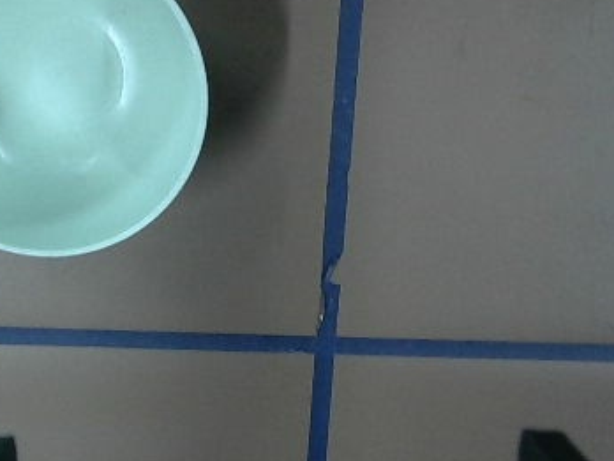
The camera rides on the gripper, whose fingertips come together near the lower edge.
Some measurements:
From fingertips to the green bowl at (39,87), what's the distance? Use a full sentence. Measured at the fingertips, my distance to the green bowl at (39,87) is 25.4 centimeters.
